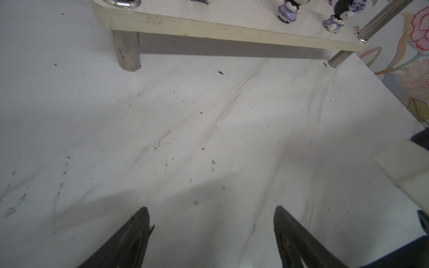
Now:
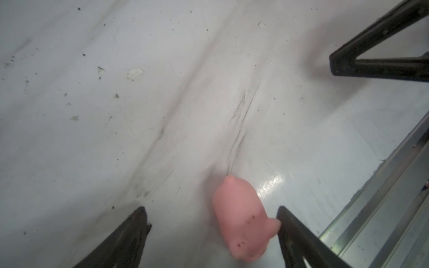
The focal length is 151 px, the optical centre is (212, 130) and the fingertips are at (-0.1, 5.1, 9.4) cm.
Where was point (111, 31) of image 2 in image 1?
[220, 133]
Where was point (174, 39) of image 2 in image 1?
[258, 146]
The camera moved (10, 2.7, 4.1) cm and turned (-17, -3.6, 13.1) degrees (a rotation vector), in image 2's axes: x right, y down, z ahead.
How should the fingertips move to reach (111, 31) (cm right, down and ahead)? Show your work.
In image 1: (220, 133)
Lens distortion: small
Without the rotation = (220, 133) rotated by (17, 3.6, -13.1) degrees = (225, 84)
Shift in x = 225 - 111 = 114 px
Pixels from centre = 225 - 212 = 13 px
Depth = (focal length * move right - pixels from centre * move ahead) / shift = (151 * 10 - 13 * 4.1) / 114 = (1510 - 53.3) / 114 = 1456.7 / 114 = 12.8 cm
Right of the camera ≈ -8.6 cm
Down from the camera ≈ -7.9 cm
Offset = (right, down, depth) - fingertips = (-8.6, -7.9, 12.8) - (-0.1, 5.1, 9.4) = (-8.5, -13.0, 3.4) cm
Between the fingers? no
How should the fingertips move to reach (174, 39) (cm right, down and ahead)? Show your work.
In image 1: (258, 146)
Lens distortion: small
Without the rotation = (258, 146) rotated by (17, 3.6, -13.1) degrees = (267, 88)
Shift in x = 267 - 174 = 93 px
Pixels from centre = 267 - 212 = 55 px
Depth = (focal length * move right - pixels from centre * move ahead) / shift = (151 * 10 - 55 * 4.1) / 93 = (1510 - 225.5) / 93 = 1284.5 / 93 = 13.8 cm
Right of the camera ≈ -3.5 cm
Down from the camera ≈ -7.7 cm
Offset = (right, down, depth) - fingertips = (-3.5, -7.7, 13.8) - (-0.1, 5.1, 9.4) = (-3.4, -12.8, 4.4) cm
Between the fingers? no
